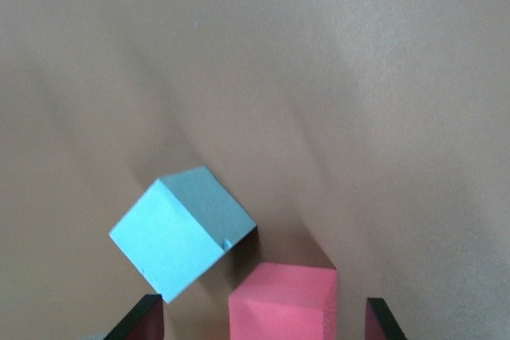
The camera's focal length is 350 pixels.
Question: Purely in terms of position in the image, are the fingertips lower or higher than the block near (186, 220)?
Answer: lower

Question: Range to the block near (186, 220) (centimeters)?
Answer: about 21.2cm

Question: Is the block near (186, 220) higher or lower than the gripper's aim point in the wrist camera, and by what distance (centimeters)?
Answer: 3.6cm up

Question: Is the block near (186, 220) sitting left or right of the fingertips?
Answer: left

